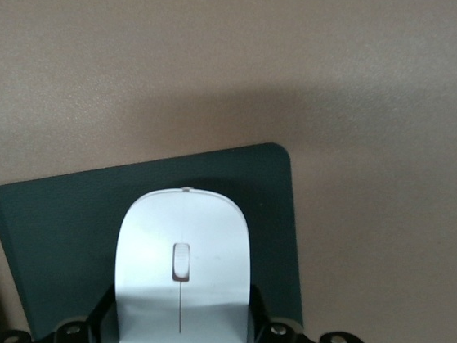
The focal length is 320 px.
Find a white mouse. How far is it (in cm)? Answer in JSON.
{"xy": [181, 281], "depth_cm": 12.9}
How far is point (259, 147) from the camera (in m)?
0.168
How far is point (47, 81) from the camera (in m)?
0.157
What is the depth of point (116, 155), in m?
0.167
